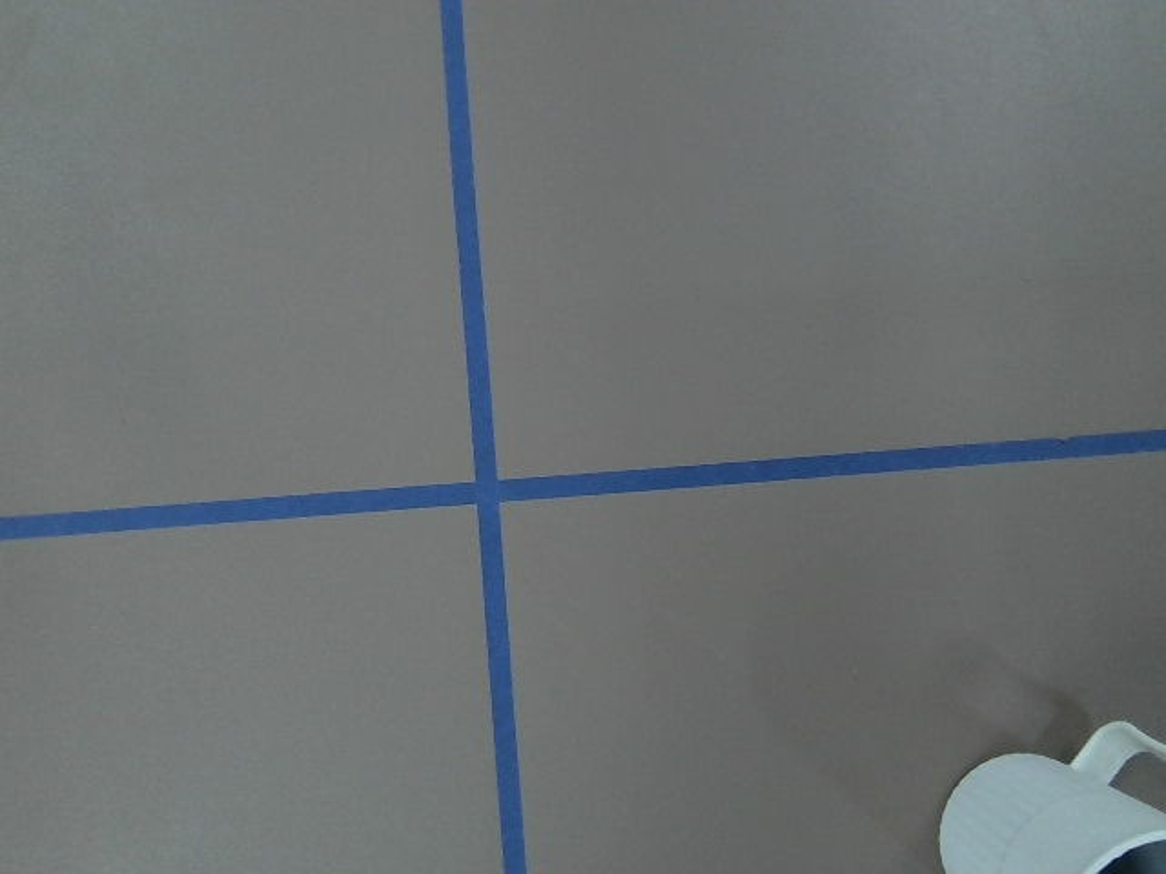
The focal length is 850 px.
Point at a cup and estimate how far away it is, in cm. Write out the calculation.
Location: (1026, 814)
Endpoints: (950, 797), (1132, 797)
Span in pixels = 1132 − 950 = 182 px
Real span ≈ 7.5 cm
Depth = focal length × real span / span in pixels = 850 × 7.5 / 182 = 35.0 cm
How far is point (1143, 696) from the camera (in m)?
0.395
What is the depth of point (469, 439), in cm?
38.8
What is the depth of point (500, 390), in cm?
38.9
